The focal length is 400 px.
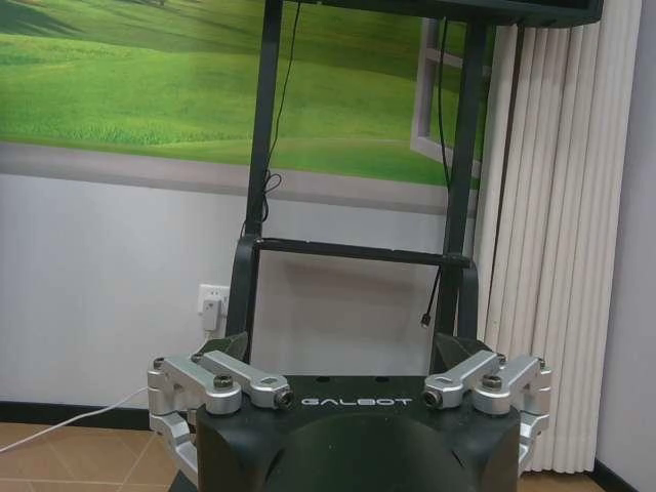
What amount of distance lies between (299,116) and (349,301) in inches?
21.44

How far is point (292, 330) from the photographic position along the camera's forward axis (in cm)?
116.1

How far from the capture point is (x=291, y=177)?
112.8 centimetres

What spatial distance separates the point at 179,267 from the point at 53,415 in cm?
54.5

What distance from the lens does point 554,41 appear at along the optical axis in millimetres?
1022

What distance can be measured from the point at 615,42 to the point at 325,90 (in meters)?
0.761

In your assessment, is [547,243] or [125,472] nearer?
[125,472]

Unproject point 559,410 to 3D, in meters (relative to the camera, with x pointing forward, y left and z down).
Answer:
(1.050, -0.621, 0.425)

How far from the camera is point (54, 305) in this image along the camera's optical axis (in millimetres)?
1101

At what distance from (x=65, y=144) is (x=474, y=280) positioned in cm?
111.1

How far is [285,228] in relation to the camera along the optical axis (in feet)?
3.736

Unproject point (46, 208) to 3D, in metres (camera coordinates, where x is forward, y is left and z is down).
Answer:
(1.080, 0.753, -0.112)

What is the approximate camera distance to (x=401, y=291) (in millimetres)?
1177

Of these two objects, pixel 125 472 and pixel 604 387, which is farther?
pixel 604 387

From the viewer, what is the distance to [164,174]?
1.099 m

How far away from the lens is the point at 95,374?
1123mm

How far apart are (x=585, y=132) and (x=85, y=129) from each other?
4.353ft

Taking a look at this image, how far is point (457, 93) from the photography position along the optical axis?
114.7 centimetres

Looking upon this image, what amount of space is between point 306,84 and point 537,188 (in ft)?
2.221

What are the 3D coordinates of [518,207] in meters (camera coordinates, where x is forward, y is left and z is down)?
(1.037, -0.505, -0.110)
